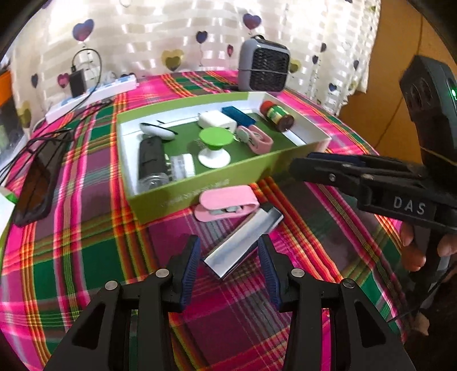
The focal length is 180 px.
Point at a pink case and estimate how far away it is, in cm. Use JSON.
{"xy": [226, 203], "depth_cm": 12.7}
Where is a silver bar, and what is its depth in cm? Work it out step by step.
Location: (246, 243)
Edge pixels: (235, 230), (253, 249)
Size in the image = sqrt((253 - 235)^2 + (249 - 230)^2) = 26 px
Real size: about 1.9 cm
Distance from the camera = focal length * real size / size in the image = 180 * 1.9 / 26 = 13.2 cm
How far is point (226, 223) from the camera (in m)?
0.14
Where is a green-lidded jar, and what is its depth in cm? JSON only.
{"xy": [213, 140], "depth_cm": 15.7}
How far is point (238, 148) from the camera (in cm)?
20.1
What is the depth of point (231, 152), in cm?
19.6
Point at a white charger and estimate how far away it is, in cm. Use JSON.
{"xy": [217, 120], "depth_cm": 20.0}
